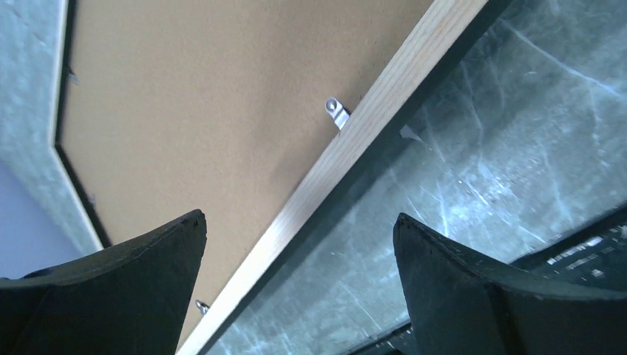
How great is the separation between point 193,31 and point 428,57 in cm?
20.5

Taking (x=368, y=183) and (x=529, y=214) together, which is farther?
(x=368, y=183)

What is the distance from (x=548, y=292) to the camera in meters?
0.061

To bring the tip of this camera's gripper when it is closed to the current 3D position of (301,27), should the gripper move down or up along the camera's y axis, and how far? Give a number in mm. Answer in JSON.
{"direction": "up", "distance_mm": 114}

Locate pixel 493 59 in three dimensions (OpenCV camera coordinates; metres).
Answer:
(0.105, -0.070, 0.184)

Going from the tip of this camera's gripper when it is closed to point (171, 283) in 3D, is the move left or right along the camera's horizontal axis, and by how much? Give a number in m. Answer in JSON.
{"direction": "left", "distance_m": 0.044}

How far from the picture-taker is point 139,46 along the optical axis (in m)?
0.288

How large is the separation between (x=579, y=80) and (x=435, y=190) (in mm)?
100

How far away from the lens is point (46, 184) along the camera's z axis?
48.7 centimetres

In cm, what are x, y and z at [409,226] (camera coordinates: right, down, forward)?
(3.8, 1.8, 12.4)

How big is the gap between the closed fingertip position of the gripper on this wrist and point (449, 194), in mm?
124

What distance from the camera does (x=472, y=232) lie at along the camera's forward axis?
0.222 meters

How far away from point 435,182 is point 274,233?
0.121 m

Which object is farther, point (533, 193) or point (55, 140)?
point (55, 140)

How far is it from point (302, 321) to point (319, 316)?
0.024 meters

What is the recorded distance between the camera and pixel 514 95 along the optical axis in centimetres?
18.5

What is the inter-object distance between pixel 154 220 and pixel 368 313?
0.824 ft

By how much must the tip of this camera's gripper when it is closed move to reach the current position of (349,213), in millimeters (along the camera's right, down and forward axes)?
(36, 10, 112)

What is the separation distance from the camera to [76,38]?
338 millimetres

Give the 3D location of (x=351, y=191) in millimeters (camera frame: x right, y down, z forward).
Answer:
(31, 10, 254)

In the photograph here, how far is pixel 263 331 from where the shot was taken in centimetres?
36.4

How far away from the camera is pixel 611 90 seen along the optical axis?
0.165 m

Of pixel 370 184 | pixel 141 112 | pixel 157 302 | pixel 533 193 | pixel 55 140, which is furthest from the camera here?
pixel 55 140

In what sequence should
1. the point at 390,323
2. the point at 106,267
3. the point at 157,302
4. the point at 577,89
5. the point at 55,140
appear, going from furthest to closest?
the point at 55,140, the point at 390,323, the point at 577,89, the point at 157,302, the point at 106,267

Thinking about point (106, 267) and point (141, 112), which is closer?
point (106, 267)

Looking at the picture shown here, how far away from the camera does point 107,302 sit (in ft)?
0.254

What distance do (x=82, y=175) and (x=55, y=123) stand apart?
0.075 m
